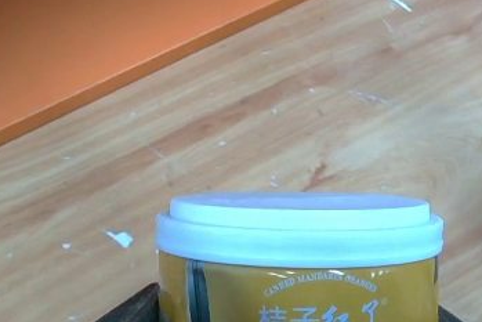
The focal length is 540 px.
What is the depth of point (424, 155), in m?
0.332
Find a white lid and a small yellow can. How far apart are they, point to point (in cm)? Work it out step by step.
White lid: pixel (303, 230), depth: about 9.7 cm
Small yellow can: pixel (300, 297), depth: about 9.7 cm
Offset in the image plane: about 1.2 cm
Depth offset = 9.7 - 9.7 = 0.0 cm
Distance = sqrt(offset in the image plane^2 + depth offset^2) = sqrt(1.2^2 + 0.0^2) = 1.2 cm
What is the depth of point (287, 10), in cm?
36.7
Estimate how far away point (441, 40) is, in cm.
37.1
